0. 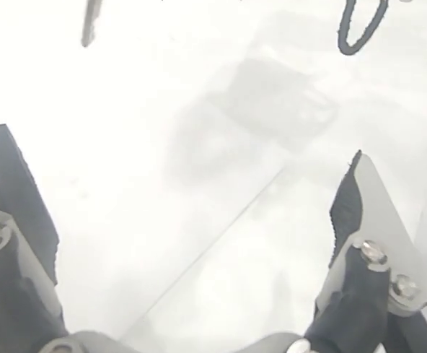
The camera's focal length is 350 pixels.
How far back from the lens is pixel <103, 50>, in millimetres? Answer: 359
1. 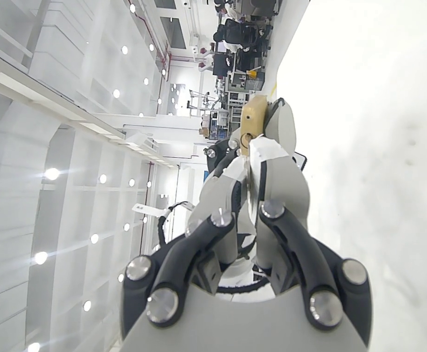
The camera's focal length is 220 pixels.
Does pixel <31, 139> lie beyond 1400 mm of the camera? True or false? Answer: True.
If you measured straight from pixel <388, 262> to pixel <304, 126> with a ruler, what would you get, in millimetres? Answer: 281
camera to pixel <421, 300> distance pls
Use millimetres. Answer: 161
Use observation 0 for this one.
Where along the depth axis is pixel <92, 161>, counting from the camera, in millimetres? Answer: 292
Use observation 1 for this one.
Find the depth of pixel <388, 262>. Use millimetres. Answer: 198
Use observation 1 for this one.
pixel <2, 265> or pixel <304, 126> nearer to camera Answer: pixel <304, 126>
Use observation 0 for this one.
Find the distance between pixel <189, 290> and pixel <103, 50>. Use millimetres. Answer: 263
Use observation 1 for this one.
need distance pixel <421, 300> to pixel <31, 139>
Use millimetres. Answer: 3678
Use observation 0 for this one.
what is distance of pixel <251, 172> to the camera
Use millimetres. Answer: 305
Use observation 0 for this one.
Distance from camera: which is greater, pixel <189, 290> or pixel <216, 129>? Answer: pixel <216, 129>
